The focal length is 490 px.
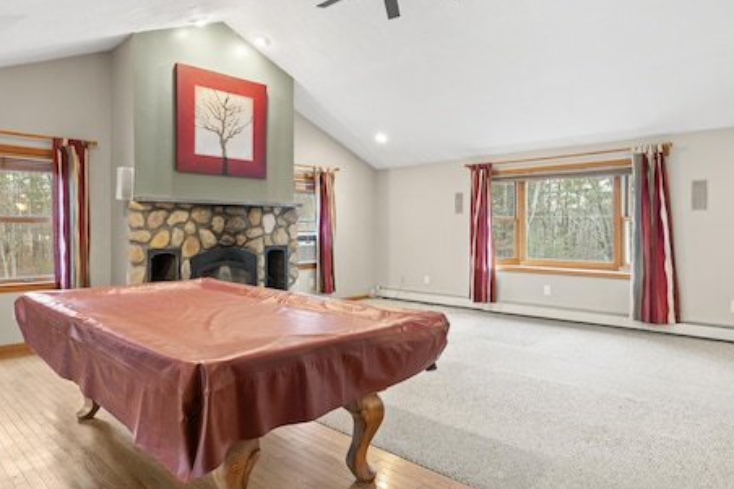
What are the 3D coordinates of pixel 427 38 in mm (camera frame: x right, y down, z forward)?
(576, -1980, 4670)

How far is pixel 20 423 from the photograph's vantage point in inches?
112

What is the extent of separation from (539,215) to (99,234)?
17.6ft

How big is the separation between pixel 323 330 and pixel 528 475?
1.28m

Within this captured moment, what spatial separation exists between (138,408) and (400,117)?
536cm

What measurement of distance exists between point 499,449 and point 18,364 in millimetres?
3960

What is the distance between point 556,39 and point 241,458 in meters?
4.21

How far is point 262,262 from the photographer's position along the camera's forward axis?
18.7 feet

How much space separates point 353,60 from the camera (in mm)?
5341

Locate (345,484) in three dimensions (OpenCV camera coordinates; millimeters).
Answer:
(-104, 1097, 2240)

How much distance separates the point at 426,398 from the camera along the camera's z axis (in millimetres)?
3371

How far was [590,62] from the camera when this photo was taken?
4.52 m

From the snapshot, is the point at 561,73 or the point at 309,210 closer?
the point at 561,73

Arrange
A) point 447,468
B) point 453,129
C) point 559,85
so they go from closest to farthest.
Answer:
point 447,468
point 559,85
point 453,129

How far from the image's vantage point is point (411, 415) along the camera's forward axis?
3073 millimetres

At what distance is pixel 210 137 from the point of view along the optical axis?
518cm

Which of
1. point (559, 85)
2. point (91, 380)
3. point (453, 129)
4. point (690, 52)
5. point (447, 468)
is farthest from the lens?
point (453, 129)

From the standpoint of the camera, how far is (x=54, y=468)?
230 centimetres

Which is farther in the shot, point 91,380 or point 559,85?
point 559,85

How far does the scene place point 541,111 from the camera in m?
5.42

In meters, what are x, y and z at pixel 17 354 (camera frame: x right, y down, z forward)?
(-3.24, 1.02, 4.39)

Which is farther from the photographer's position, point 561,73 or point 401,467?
point 561,73

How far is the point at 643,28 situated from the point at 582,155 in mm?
2083
